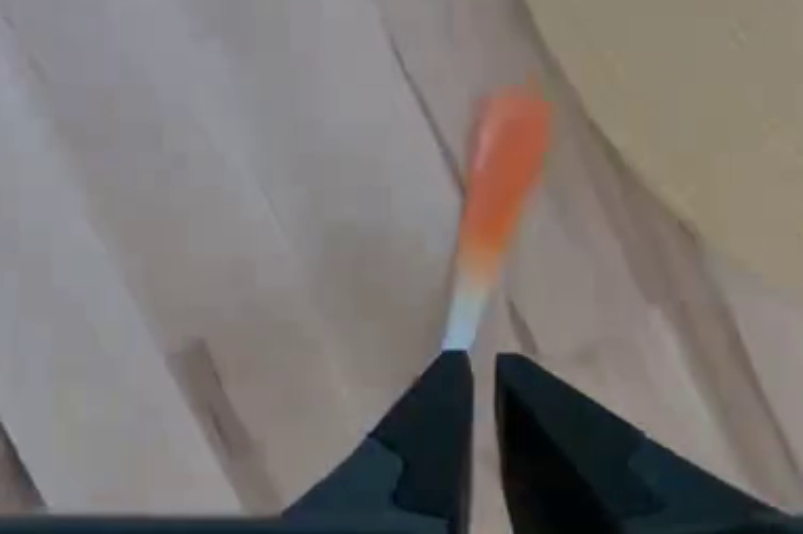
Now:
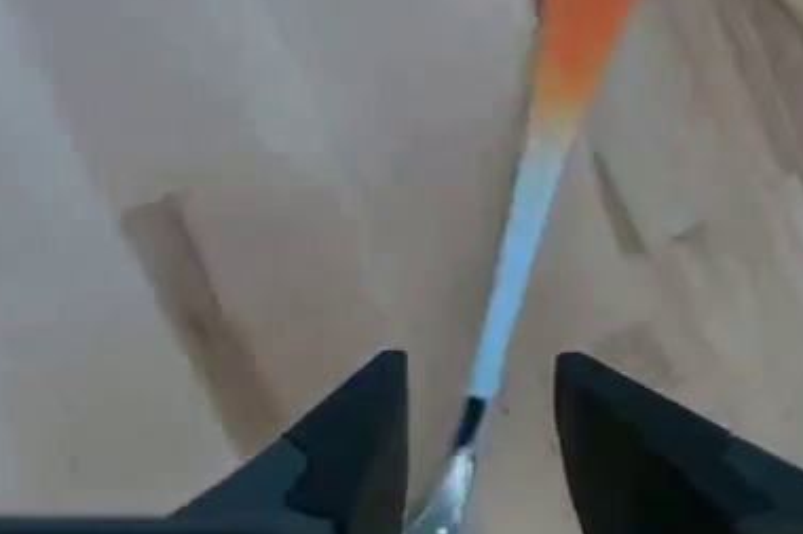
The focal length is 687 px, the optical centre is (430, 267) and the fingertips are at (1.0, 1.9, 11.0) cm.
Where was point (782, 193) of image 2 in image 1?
[649, 321]
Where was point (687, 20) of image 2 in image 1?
[572, 196]
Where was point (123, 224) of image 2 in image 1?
[168, 362]
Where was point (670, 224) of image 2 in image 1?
[565, 346]
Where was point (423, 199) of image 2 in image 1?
[382, 333]
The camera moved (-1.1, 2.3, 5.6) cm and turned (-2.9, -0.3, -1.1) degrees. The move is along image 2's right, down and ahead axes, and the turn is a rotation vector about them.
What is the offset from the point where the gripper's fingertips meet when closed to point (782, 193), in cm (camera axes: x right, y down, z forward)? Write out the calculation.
Same point in image 1: (649, 321)
Lens distortion: small
With the camera's turn undone = (649, 321) rotated by (2.9, 0.3, 1.1) degrees = (652, 290)
Shift in x = 652 − 782 = -130 px
Pixels from centre = 652 − 430 = 222 px
Depth = (focal length × move right − pixels from centre × move ahead) ÷ shift = (687 × (-1.1) − 222 × 5.6) ÷ (-130) = (-755.7 − 1243.2) ÷ (-130) = -1998.9 ÷ (-130) = 15.4 cm
Right of the camera = (x − centre x) × depth ÷ focal length = (782 − 430) × 15.4 ÷ 687 = 7.9 cm
Down from the camera = (y − centre y) × depth ÷ focal length = (193 − 267) × 15.4 ÷ 687 = -1.7 cm
Offset = (right, down, depth) − fingertips = (7.9, -1.7, 15.4) − (1.0, 1.9, 11.0) = (6.9, -3.6, 4.4) cm
Between the fingers? no
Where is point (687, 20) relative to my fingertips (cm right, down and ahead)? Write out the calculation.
Same point in image 1: (572, 196)
Lens distortion: small
With the camera's turn undone = (572, 196) rotated by (2.9, 0.3, 1.1) degrees = (578, 163)
Shift in y = 163 − 20 = 143 px
Pixels from centre = 163 − 267 = -104 px
Depth = (focal length × move down − pixels from centre × move ahead) ÷ shift = (687 × 2.3 − (-104) × 5.6) ÷ 143 = (1580.1 − (-582.4)) ÷ 143 = 2162.5 ÷ 143 = 15.1 cm
Right of the camera = (x − centre x) × depth ÷ focal length = (687 − 430) × 15.1 ÷ 687 = 5.6 cm
Down from the camera = (y − centre y) × depth ÷ focal length = (20 − 267) × 15.1 ÷ 687 = -5.4 cm
Offset = (right, down, depth) − fingertips = (5.6, -5.4, 15.1) − (1.0, 1.9, 11.0) = (4.6, -7.3, 4.1) cm
Between the fingers? no
